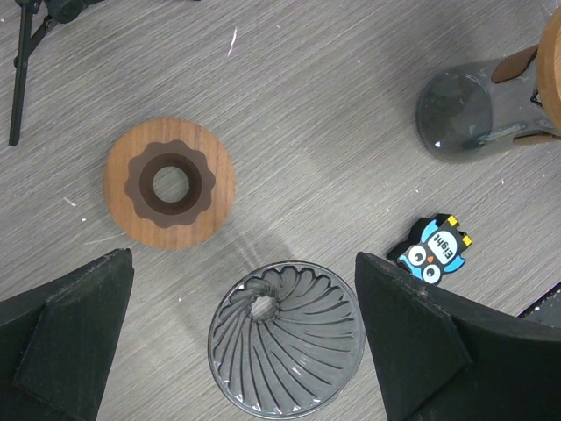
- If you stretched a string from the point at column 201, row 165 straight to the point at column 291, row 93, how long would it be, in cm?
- approx. 10.7cm
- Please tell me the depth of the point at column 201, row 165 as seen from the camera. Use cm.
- approx. 28.9cm
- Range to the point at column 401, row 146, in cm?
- approx. 36.3cm
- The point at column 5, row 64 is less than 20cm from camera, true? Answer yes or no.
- no
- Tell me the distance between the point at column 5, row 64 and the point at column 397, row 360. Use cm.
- approx. 33.0cm
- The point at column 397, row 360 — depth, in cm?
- approx. 11.0cm
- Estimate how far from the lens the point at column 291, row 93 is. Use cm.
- approx. 33.2cm
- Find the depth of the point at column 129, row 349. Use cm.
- approx. 30.7cm
